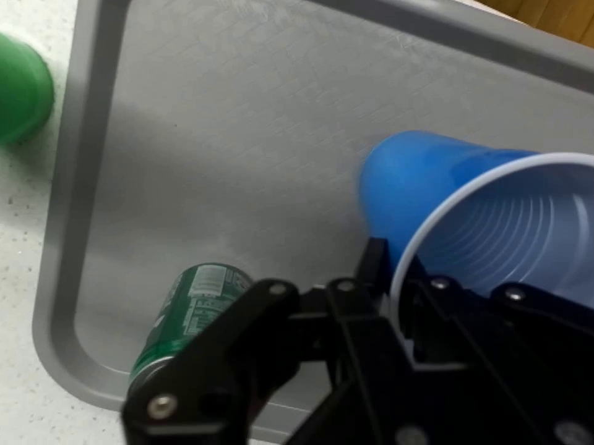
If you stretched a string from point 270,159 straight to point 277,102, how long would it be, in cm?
About 3.4 centimeters.
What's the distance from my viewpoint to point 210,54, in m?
About 0.256 meters.
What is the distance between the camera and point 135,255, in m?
Somewhere near 0.291 meters.
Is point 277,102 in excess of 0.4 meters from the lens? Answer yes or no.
No
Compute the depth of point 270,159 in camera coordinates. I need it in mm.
Its depth is about 275 millimeters.
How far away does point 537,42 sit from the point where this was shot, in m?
About 0.247 meters.
